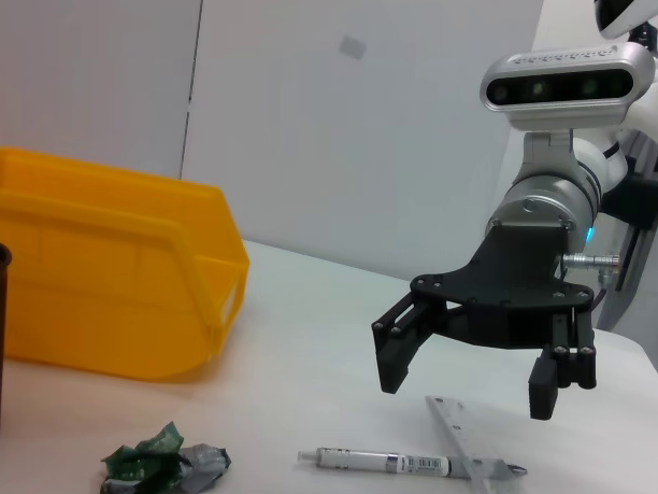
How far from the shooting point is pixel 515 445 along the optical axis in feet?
1.557

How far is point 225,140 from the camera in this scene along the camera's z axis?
848 mm

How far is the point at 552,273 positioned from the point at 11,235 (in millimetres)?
330

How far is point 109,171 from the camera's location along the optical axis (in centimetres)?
53.8

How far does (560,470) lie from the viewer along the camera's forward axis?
453 mm

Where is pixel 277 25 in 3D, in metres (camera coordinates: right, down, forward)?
(-0.062, -0.269, 0.800)

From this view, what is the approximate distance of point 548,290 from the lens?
33.5cm

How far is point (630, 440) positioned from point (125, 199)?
446 millimetres

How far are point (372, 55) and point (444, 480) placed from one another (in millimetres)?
530

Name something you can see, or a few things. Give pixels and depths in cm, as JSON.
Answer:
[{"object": "bin", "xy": [104, 292], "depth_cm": 43.3}, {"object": "pen", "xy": [404, 461], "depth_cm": 40.7}]

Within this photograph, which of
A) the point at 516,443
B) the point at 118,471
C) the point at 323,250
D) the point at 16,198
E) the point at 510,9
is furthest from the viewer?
the point at 323,250

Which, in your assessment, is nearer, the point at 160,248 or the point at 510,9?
the point at 160,248

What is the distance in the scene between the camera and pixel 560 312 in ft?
1.056

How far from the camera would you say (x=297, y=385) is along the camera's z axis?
498mm

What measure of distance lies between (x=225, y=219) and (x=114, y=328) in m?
0.144

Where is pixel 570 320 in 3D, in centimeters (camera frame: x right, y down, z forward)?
(11.7, 3.6, 32.1)

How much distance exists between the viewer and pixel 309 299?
0.687 metres

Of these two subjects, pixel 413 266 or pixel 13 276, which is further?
pixel 413 266
